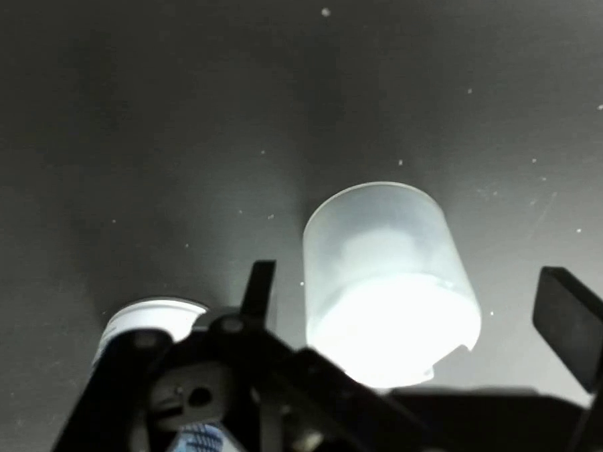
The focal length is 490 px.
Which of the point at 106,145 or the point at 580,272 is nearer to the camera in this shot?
the point at 106,145

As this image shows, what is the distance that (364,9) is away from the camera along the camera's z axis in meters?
0.15

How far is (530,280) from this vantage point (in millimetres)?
225

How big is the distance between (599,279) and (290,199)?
0.498 ft

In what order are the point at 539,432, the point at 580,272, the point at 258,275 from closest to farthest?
the point at 539,432 → the point at 258,275 → the point at 580,272

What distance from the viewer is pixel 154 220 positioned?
19.5 cm

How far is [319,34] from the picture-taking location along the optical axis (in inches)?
5.95

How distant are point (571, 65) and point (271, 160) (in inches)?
4.18

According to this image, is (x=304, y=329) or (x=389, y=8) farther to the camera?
(x=304, y=329)

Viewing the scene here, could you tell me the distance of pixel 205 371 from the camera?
0.367ft

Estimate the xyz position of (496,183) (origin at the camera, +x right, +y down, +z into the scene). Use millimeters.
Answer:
(76, -17, 189)

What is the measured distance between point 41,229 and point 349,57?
0.446 feet

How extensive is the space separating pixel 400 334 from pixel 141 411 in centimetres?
9.7

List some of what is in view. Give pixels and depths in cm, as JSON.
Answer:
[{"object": "translucent whitish lid", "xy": [385, 231], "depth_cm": 17.0}]

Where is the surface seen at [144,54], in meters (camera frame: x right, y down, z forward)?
(-0.048, -0.053, 0.154)

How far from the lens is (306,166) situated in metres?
0.18

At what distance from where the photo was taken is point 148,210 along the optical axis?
0.19 m

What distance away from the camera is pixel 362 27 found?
150 mm
